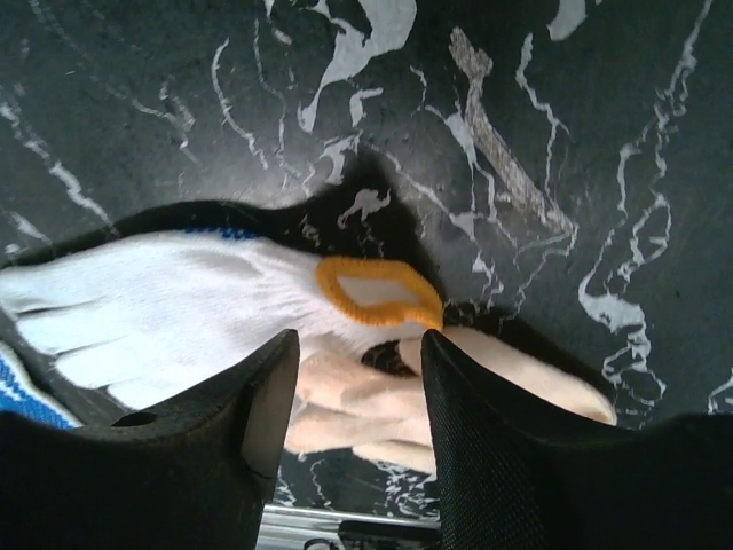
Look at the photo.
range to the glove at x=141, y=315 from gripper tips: 12.1 cm
